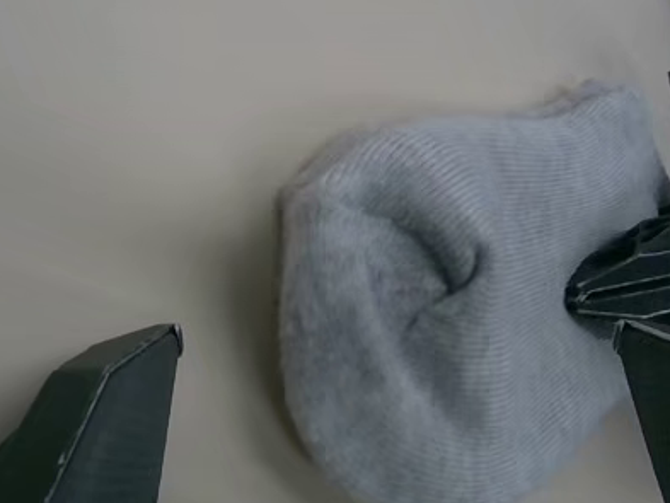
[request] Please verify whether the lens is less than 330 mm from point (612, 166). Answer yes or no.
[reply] yes
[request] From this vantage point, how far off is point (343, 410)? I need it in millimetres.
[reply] I'd estimate 106 mm.
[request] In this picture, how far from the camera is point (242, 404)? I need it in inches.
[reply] Around 4.1 in.
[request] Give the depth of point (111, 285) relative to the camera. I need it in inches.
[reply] 3.8 in, roughly.
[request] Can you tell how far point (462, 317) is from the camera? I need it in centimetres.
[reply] 12.1 cm.
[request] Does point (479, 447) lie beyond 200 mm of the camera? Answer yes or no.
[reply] no
